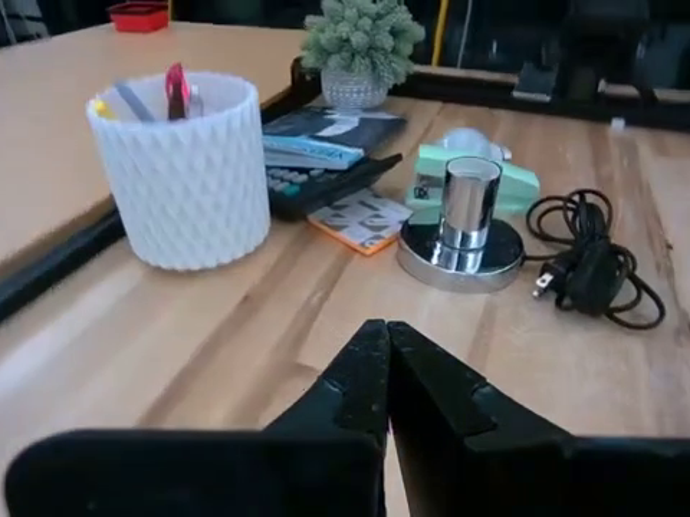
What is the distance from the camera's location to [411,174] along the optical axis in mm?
499

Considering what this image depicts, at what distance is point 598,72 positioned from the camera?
0.607 metres

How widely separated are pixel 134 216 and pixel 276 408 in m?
0.176

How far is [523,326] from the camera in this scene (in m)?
0.319

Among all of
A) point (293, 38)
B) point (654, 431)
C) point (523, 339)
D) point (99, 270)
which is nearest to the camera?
point (654, 431)

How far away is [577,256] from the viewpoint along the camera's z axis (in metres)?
0.334

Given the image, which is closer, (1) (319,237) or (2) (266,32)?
(1) (319,237)

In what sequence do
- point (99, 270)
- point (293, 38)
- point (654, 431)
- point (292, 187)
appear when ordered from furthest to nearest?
1. point (293, 38)
2. point (292, 187)
3. point (99, 270)
4. point (654, 431)

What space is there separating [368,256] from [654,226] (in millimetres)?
262

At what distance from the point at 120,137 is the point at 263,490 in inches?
12.09

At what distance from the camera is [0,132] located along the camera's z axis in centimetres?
60.6

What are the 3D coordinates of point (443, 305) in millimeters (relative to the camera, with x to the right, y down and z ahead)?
(70, 34, 336)

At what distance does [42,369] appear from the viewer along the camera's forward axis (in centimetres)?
28.6

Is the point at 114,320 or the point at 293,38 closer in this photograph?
the point at 114,320

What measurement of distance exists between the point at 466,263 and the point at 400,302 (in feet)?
0.190

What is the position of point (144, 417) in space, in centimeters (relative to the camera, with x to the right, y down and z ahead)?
(-11.4, 9.0, 25.9)

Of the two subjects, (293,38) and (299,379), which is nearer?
(299,379)

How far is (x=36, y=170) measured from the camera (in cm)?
51.4

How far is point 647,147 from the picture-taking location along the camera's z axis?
555 mm

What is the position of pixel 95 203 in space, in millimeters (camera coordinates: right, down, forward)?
(-248, -55, 454)

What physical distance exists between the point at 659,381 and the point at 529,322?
0.262 feet

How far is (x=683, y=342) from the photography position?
30.7 centimetres

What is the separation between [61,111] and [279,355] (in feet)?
1.972
